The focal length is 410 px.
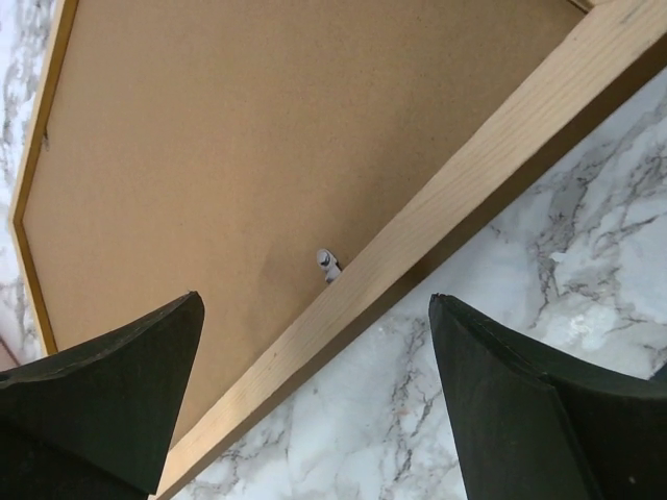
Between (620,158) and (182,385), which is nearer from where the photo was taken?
(182,385)

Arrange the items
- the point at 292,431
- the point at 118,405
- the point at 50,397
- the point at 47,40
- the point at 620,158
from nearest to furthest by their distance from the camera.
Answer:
the point at 50,397, the point at 118,405, the point at 620,158, the point at 292,431, the point at 47,40

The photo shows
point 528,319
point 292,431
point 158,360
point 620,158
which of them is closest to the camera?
point 158,360

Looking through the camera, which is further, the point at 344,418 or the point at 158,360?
the point at 344,418

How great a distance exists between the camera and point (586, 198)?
0.215 meters

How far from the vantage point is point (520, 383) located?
80 mm

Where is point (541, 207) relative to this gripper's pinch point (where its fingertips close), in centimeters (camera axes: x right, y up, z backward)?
(12.0, 4.5, -7.5)

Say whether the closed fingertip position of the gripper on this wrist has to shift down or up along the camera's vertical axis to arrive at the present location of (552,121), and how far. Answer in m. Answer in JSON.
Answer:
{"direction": "up", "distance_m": 0.050}

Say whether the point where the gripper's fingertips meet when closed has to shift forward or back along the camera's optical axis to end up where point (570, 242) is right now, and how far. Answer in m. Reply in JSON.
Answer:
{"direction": "forward", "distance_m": 0.072}

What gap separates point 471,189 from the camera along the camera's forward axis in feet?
0.355

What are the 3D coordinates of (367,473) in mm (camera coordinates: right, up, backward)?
(23, -163, -303)

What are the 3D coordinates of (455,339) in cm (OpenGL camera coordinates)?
(3.5, -2.5, -11.9)

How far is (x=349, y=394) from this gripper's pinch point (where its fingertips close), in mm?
171

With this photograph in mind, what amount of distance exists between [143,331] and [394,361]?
20.4cm

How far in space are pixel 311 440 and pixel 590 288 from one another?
0.227m

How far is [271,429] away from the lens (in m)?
0.337

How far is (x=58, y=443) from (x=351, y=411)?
25.4 centimetres

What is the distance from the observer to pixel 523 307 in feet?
0.777

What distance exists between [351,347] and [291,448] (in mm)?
112

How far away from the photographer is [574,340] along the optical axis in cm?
22.8

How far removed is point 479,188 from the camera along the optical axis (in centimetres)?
10.7

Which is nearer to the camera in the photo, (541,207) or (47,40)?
(541,207)

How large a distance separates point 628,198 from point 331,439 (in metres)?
0.252

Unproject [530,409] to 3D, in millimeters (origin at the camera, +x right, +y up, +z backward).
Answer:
(37, -29, -77)

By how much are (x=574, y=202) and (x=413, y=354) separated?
0.438 ft

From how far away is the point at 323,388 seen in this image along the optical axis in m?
0.308

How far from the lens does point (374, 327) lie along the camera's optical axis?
0.921ft
